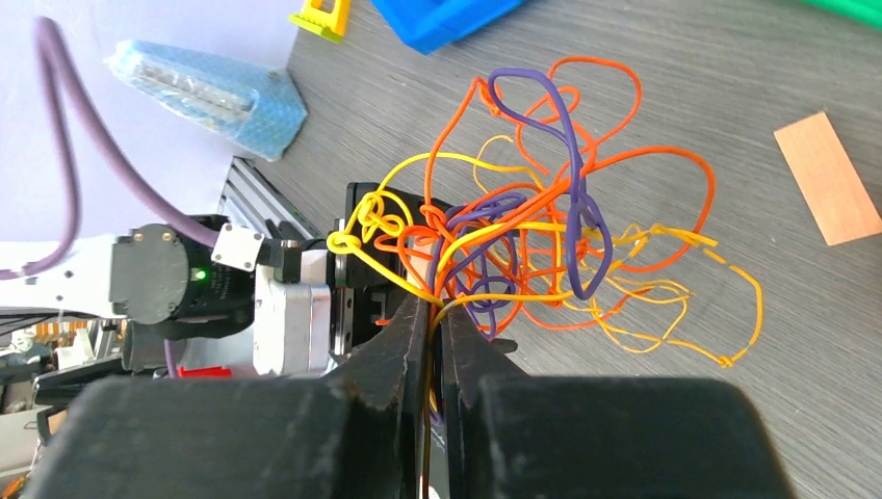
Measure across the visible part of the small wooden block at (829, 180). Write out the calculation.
Actual size: about 7.4 cm
Edge pixels: (800, 120), (857, 238)
Apparent size = sqrt((857 - 800)^2 + (238 - 120)^2) = 131 px
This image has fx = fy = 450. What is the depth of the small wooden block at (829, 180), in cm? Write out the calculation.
Distance = focal length * actual size / apparent size = 450 * 7.4 / 131 = 25.4 cm
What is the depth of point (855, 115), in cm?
25.8
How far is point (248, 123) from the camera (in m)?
0.601
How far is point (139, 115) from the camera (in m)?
0.648
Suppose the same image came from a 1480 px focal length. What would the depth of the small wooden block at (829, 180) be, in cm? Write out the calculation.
Distance = focal length * actual size / apparent size = 1480 * 7.4 / 131 = 83.6 cm
